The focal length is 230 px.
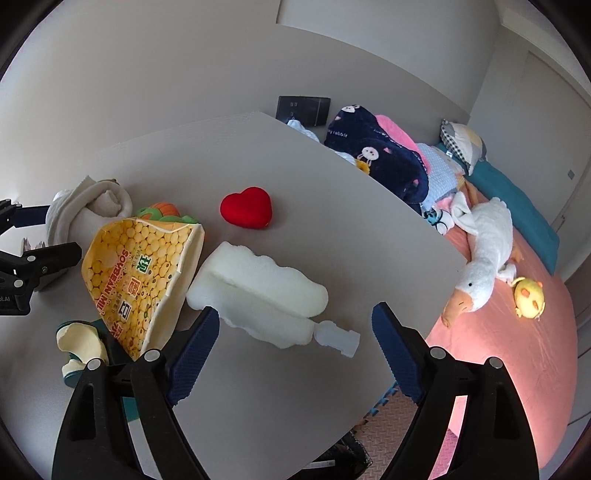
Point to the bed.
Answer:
(525, 351)

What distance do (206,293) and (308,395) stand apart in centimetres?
9.2

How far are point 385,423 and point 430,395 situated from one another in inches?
37.93

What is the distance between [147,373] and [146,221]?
4.68 inches

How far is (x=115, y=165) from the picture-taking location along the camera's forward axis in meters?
0.241

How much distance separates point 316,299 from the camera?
134 millimetres

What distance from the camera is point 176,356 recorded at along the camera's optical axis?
0.069 meters

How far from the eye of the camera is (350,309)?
0.556 feet

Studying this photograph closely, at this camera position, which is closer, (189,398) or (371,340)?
(189,398)

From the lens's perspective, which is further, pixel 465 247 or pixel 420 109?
pixel 420 109

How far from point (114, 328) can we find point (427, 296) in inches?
10.50

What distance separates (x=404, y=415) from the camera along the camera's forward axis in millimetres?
688

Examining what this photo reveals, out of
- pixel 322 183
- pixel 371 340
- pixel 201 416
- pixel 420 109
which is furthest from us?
pixel 420 109

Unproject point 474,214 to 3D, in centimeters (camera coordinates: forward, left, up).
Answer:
(73.4, -75.8, 14.4)

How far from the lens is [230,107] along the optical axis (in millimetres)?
393

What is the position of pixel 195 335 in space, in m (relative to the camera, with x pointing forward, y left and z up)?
(0.084, 0.042, -0.036)

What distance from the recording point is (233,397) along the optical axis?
0.114 m

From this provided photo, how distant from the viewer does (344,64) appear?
1.503 feet
